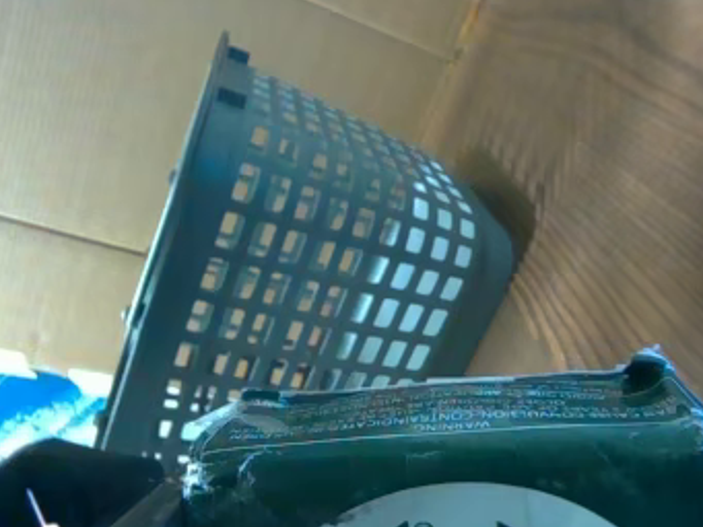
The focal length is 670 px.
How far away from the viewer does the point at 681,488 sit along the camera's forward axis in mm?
71

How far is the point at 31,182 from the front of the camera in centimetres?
87.6

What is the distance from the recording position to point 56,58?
810 mm

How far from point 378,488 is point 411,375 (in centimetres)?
51.8

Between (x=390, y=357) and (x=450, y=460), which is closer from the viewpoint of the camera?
(x=450, y=460)

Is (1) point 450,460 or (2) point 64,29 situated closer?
(1) point 450,460

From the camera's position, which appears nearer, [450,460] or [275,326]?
[450,460]

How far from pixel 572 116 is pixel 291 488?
518 mm

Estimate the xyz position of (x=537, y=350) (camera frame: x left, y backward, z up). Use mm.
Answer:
(-141, -495, -66)

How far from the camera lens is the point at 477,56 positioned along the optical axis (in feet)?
2.568

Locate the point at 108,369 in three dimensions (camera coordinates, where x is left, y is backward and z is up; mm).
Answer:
(345, -1022, -153)

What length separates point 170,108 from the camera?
847 mm

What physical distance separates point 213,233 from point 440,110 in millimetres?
467

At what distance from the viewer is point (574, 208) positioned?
0.495 m

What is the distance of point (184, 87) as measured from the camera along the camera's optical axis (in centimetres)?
83.6

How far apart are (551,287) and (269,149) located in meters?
0.233

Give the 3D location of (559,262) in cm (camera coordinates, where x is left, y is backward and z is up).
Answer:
(-15.9, -49.5, 0.1)

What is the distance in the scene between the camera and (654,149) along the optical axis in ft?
1.380

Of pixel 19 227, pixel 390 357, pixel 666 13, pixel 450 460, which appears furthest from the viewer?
pixel 19 227

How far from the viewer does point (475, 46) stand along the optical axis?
0.792 m

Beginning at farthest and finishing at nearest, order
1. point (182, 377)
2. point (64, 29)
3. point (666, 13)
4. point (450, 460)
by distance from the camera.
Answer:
point (64, 29) → point (182, 377) → point (666, 13) → point (450, 460)

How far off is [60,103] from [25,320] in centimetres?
31.1

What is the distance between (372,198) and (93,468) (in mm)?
257
